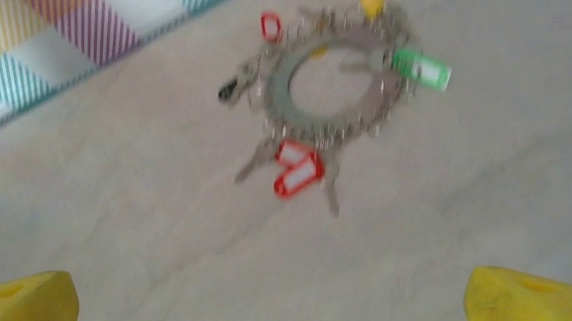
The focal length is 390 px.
Q: On the screen, which way vertically is the keys from the yellow tag near column 371, row 0? Up or down?
A: down
Q: left or right: which way does the green tag near column 422, row 68 go to reach the keys?
A: left
Q: Compared to the yellow tag near column 371, row 0, is the keys more to the left or to the right in this photo?
A: left
Q: Is the green tag near column 422, row 68 located up or down from the yellow tag near column 371, row 0, as seen in the picture?
A: down
